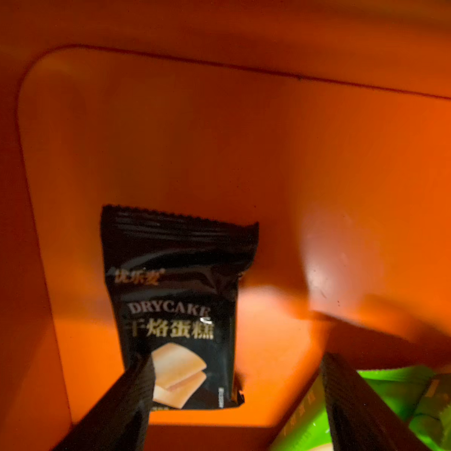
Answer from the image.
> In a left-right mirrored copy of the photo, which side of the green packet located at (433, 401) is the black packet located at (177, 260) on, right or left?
Right
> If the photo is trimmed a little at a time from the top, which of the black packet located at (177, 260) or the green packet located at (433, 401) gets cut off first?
The black packet
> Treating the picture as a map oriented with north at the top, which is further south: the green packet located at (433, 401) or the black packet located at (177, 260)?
The green packet
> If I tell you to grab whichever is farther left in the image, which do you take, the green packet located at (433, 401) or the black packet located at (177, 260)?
The black packet
